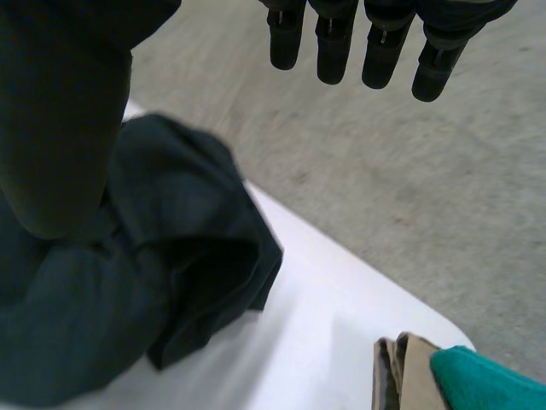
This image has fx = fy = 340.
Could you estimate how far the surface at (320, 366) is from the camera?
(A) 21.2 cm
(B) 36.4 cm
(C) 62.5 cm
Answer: B
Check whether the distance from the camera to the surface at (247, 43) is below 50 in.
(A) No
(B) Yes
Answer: B
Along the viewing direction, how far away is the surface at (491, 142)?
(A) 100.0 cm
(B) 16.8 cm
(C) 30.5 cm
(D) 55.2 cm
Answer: D
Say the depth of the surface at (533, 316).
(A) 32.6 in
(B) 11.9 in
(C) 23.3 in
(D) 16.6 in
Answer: C
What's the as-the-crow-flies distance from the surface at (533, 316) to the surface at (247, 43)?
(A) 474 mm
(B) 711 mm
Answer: B
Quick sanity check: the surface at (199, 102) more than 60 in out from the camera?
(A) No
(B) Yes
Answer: A
